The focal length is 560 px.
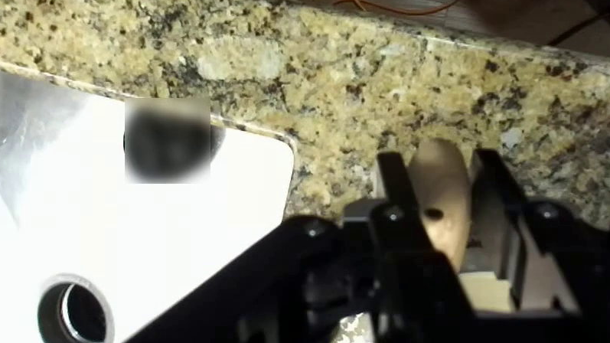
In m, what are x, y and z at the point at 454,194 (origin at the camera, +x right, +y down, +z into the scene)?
(0.044, 0.007, 0.163)

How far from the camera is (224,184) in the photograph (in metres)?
0.571

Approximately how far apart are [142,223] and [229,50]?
0.948ft

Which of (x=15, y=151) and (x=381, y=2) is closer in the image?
(x=15, y=151)

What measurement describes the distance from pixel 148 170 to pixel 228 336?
0.490 m

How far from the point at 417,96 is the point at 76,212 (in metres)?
0.436

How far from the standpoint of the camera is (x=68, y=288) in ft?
2.133

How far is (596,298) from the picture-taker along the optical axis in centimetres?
9.0

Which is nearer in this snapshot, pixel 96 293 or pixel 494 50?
pixel 494 50

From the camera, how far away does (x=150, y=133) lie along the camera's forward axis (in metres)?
0.558

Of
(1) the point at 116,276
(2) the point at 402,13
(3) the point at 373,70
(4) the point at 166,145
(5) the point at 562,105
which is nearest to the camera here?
(5) the point at 562,105

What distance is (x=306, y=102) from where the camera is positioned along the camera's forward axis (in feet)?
1.210

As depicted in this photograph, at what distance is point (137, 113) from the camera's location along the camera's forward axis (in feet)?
1.841

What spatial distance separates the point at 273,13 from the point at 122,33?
0.377 ft

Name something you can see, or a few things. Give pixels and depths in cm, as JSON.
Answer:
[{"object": "wooden spoon", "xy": [444, 193], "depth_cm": 16.3}]

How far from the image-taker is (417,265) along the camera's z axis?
0.101m

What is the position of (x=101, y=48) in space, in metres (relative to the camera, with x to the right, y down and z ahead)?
(-0.146, -0.089, 0.411)

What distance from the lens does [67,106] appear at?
61.6 centimetres
